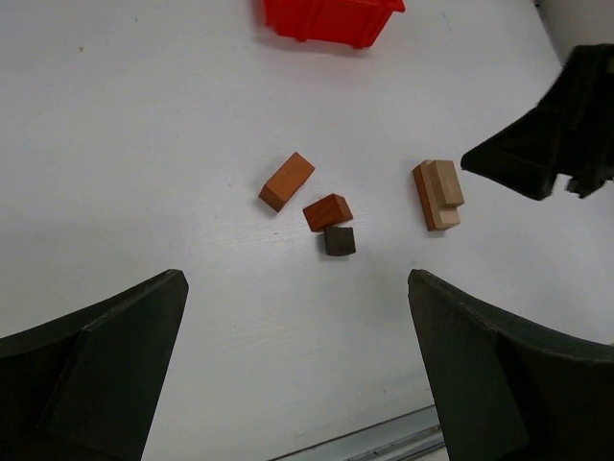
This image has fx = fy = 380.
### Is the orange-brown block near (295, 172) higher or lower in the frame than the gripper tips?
In the frame, the orange-brown block near (295, 172) appears higher than the gripper tips.

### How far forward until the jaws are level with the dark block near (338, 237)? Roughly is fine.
The dark block near (338, 237): 7 inches.

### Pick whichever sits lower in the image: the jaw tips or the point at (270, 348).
In the image, the point at (270, 348) appears lower than the jaw tips.

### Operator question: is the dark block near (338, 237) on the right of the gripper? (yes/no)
Yes.

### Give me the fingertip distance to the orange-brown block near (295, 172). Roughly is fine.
The fingertips are 11 inches from the orange-brown block near (295, 172).

